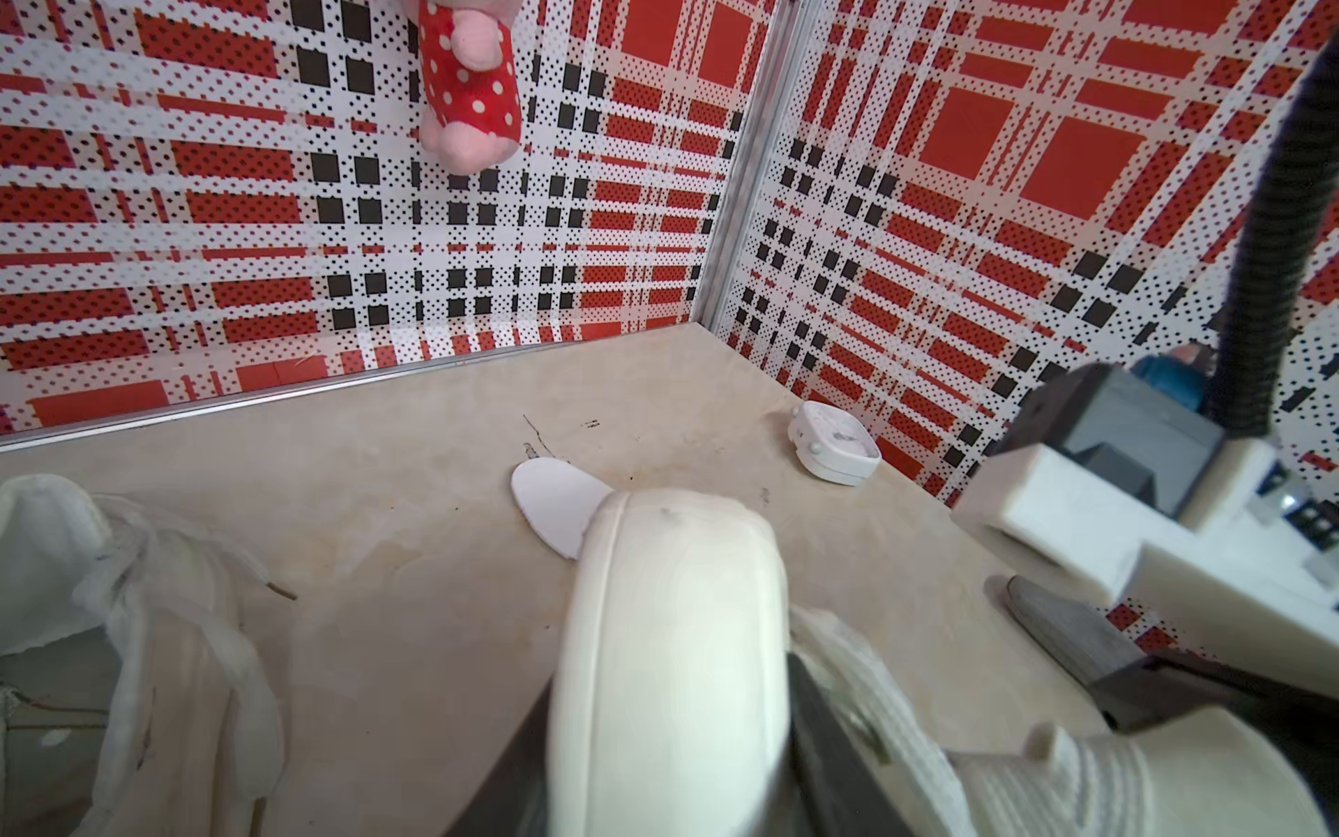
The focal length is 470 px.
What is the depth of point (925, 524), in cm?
51.0
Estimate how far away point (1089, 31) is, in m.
0.425
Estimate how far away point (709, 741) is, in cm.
6.4
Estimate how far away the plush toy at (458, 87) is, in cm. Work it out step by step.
Physical span ≈ 6.9 cm
Opposite edges: (423, 87), (516, 87)
Span in pixels = 516 − 423 = 93 px
Depth = focal length × physical span ÷ span in pixels = 470 × 6.9 ÷ 93 = 34.9 cm
